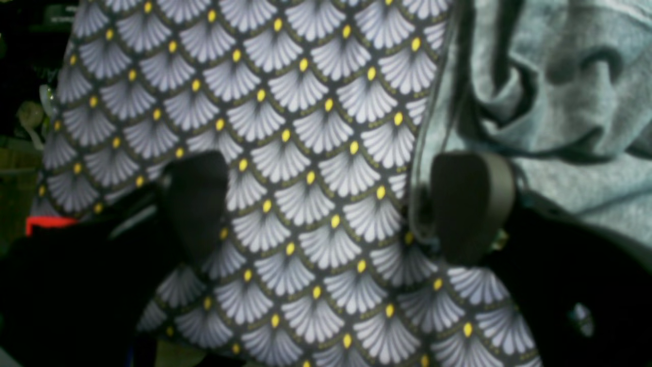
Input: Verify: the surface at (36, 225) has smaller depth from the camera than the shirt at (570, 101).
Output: nope
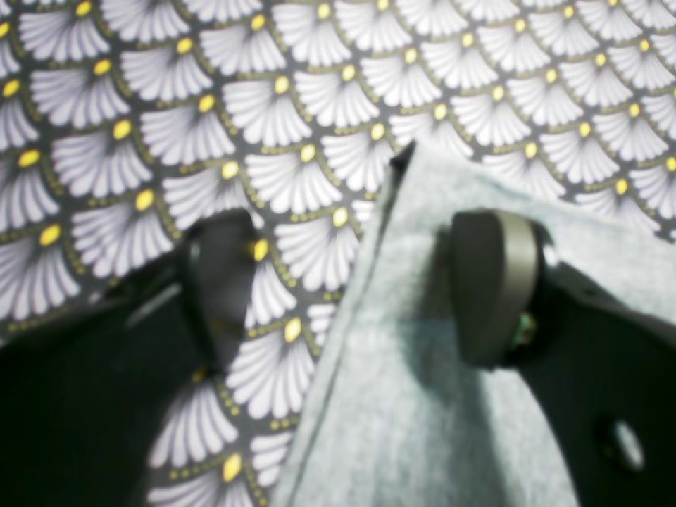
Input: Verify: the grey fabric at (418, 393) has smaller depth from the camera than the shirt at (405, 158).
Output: yep
